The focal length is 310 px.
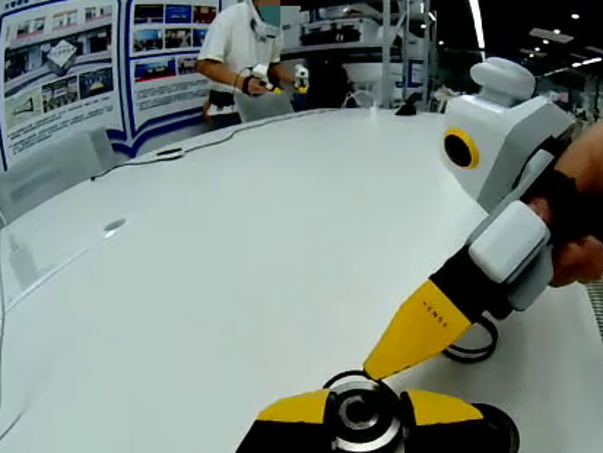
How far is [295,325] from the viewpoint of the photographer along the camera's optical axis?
212 mm

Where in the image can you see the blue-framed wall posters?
[24, 65]

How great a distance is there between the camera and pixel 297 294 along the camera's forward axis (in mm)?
242

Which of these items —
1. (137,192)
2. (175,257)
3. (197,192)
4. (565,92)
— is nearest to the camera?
(175,257)

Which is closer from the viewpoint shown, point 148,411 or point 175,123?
point 148,411

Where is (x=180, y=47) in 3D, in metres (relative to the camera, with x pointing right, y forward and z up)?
(-1.044, 2.062, 1.421)

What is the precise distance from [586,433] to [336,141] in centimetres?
78.7

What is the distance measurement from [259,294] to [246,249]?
0.081 meters

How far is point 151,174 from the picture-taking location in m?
0.697

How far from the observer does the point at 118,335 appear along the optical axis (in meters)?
0.214

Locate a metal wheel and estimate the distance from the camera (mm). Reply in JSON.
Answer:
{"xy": [365, 424], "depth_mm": 118}

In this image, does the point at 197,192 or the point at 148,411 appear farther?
the point at 197,192

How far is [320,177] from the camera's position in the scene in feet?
1.669

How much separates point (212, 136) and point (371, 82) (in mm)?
2037

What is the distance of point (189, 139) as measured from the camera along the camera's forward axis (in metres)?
1.139

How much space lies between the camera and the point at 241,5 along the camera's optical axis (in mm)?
1218

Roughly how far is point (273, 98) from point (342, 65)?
1460mm

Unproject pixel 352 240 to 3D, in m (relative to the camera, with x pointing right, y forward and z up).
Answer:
(0.052, 0.311, -0.014)

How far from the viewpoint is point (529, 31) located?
150.31 inches
